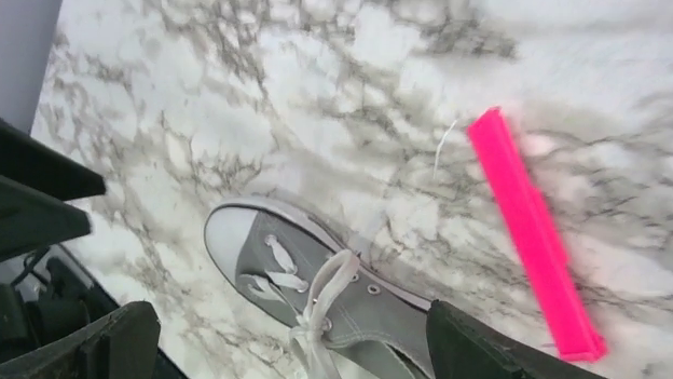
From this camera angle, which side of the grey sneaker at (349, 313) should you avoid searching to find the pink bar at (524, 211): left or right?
left

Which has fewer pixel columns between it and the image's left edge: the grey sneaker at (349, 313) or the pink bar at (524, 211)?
the grey sneaker

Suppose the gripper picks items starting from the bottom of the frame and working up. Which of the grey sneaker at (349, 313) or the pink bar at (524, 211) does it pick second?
the pink bar

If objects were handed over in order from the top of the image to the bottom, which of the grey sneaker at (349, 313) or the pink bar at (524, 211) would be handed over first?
the pink bar

